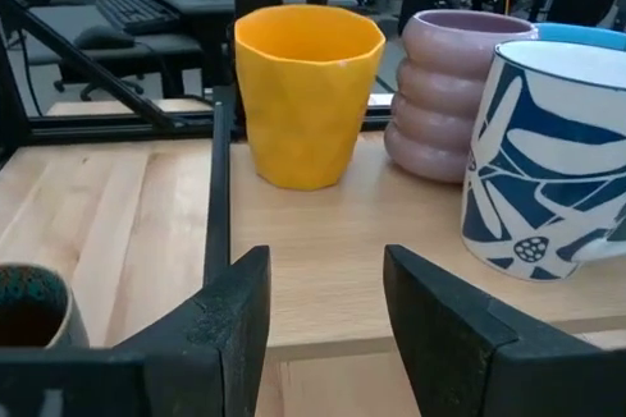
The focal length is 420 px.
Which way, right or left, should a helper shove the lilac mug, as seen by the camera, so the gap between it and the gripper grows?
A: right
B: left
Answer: A
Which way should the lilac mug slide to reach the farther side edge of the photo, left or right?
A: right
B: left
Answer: B
